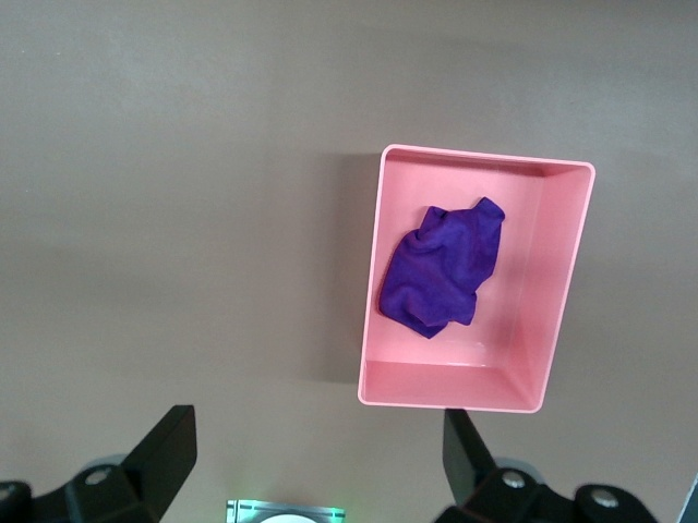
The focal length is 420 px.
- Robot, is the cloth at (x=444, y=258) under 80 centimeters from your finger tips?
= yes
